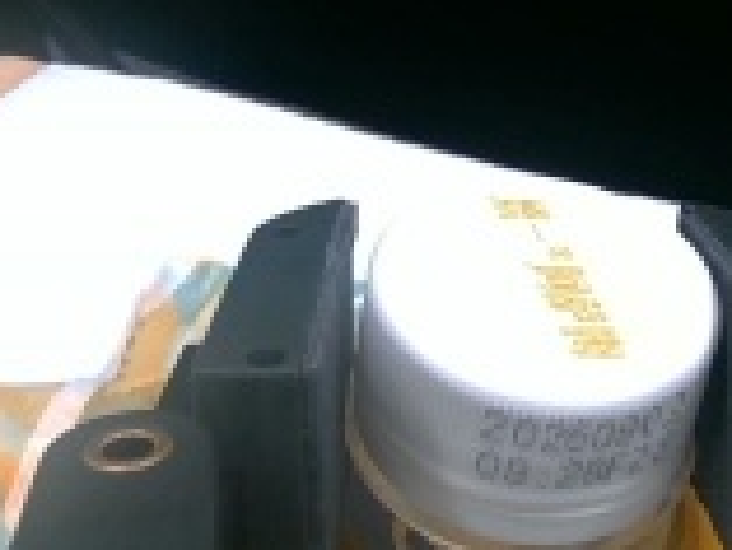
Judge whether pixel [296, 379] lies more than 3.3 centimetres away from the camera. Yes.
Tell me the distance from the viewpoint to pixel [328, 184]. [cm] Depth: 41.9 centimetres.
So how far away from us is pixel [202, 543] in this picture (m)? Roughly 0.064 metres from the viewpoint.
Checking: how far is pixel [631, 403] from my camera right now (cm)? Around 7.5 centimetres.
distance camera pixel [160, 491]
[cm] That's 6.9 centimetres.
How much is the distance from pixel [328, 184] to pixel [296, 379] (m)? roughly 0.347 metres
